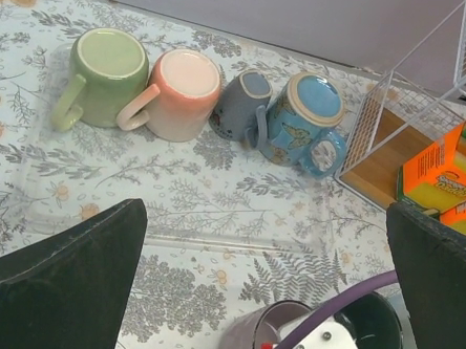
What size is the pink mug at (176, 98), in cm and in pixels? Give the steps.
Real size ≈ 11.4 cm
Endpoints: (153, 131), (206, 57)
Size in pixels = sqrt((206 - 153)^2 + (131 - 57)^2) = 91 px
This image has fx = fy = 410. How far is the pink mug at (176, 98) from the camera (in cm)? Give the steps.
Depth = focal length * real size / size in pixels = 410 * 11.4 / 91 = 51.4 cm
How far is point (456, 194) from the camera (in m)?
0.589
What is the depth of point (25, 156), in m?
0.452
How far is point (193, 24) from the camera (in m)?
0.644
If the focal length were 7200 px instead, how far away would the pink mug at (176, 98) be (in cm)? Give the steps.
Depth = focal length * real size / size in pixels = 7200 * 11.4 / 91 = 902.0 cm
